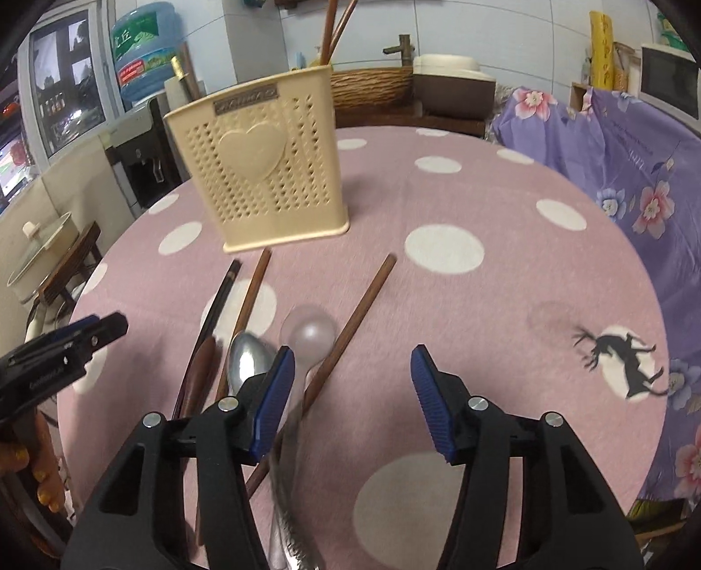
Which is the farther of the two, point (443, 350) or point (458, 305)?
point (458, 305)

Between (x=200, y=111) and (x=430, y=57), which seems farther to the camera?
(x=430, y=57)

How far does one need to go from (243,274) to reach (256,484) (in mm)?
176

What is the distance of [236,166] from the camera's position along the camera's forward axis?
0.644 feet

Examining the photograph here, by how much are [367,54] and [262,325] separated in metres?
1.191

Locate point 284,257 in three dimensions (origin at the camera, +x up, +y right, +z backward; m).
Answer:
(0.025, -0.060, -0.243)

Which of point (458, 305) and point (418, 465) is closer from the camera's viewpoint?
point (418, 465)

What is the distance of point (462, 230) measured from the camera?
9.56 inches

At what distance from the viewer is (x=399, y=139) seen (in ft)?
1.521

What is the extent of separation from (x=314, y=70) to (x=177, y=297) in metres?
0.229

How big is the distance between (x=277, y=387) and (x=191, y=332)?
145mm

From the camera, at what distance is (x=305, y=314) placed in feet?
0.626

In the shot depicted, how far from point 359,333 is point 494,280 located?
0.114 meters

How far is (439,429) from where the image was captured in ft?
0.248

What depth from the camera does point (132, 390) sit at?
0.510ft

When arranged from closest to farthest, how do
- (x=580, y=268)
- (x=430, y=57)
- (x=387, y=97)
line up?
(x=580, y=268) → (x=430, y=57) → (x=387, y=97)

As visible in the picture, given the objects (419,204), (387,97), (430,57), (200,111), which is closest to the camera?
(200,111)

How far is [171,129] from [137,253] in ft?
0.744

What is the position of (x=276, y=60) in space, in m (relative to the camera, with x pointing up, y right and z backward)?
(0.962, -0.322, -0.842)

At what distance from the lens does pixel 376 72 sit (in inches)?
23.63

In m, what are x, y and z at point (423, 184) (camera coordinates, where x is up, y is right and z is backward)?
(0.126, 0.091, -0.318)

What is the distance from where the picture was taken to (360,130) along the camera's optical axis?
1.761 ft

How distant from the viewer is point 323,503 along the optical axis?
105 millimetres
